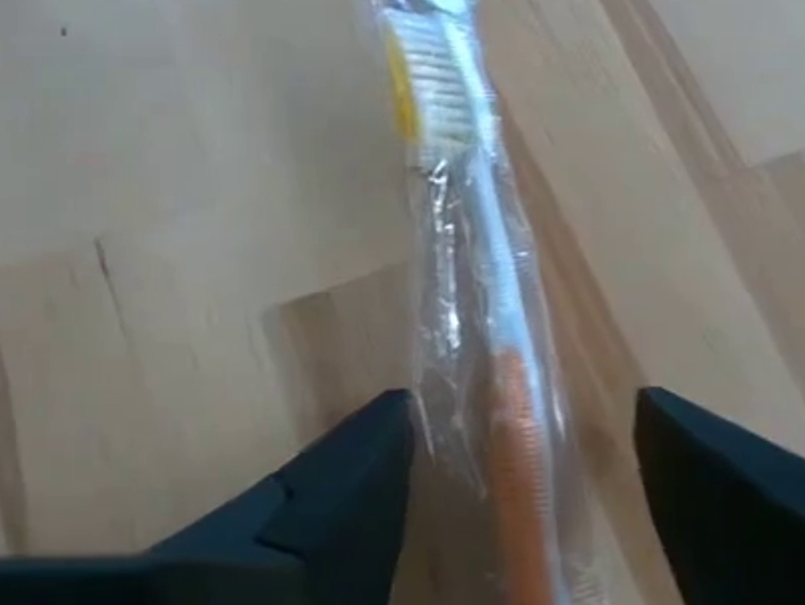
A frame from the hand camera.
How far is the wrapped orange brush located at (489,381) from me, looking through this camera? Round it.

10 centimetres

